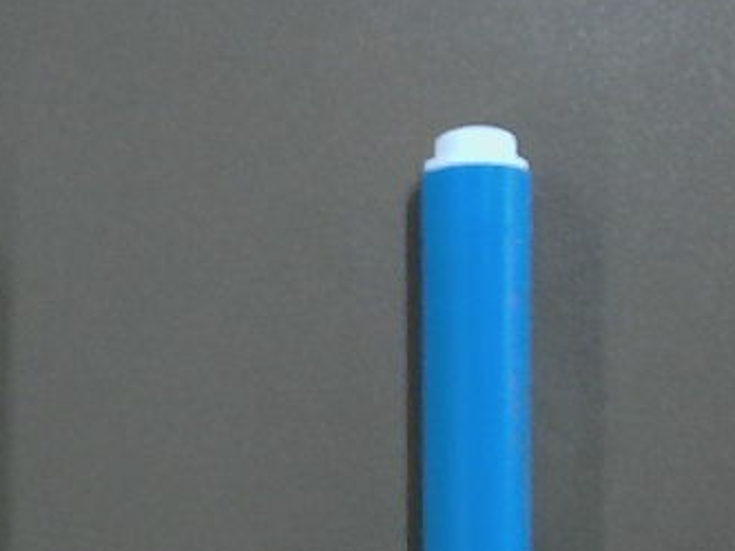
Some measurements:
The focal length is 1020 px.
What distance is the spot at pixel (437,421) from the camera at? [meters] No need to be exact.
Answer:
approximately 0.14 meters
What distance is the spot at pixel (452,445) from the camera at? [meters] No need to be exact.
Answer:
approximately 0.14 meters
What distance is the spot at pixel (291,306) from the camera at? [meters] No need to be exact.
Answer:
approximately 0.15 meters
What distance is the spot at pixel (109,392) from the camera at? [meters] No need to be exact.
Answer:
approximately 0.15 meters
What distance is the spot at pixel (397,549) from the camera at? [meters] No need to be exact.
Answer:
approximately 0.15 meters
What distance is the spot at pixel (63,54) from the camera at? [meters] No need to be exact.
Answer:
approximately 0.16 meters
